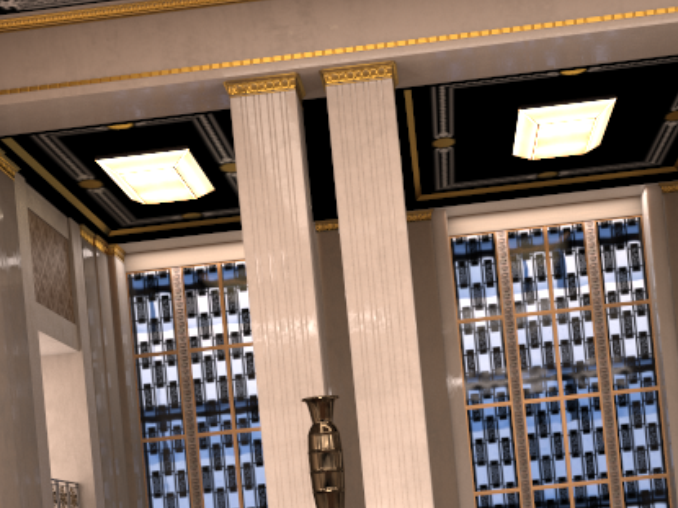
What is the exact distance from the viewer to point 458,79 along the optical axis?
53.8 ft

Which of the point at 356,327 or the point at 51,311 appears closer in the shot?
the point at 356,327

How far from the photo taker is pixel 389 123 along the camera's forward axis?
15.5 metres

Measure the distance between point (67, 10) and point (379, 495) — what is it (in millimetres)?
6049

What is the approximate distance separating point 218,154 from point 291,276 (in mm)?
3990

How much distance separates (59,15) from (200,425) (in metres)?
8.41

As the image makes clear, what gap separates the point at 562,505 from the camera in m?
21.8

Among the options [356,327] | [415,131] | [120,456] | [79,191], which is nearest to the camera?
[356,327]

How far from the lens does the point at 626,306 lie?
73.2 feet

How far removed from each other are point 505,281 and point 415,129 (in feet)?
15.1

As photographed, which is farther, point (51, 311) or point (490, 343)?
point (490, 343)

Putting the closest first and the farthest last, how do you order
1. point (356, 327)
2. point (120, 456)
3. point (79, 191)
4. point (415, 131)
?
1. point (356, 327)
2. point (415, 131)
3. point (79, 191)
4. point (120, 456)

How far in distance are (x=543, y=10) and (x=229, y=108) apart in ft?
11.9

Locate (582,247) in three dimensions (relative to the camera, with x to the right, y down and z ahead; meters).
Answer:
(3.75, -0.08, 22.55)

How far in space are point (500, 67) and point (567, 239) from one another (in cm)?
691

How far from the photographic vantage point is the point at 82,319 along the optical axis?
67.2 feet

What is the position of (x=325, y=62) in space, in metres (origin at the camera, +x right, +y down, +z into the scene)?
(-0.14, -1.94, 15.54)

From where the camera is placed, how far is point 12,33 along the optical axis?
15.9 m

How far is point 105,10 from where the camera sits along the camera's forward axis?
1581cm

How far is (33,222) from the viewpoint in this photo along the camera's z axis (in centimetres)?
1887

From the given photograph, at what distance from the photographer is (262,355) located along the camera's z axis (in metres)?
15.2

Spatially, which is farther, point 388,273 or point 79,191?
point 79,191

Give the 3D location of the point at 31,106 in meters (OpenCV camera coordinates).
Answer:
(-3.28, -1.53, 15.91)
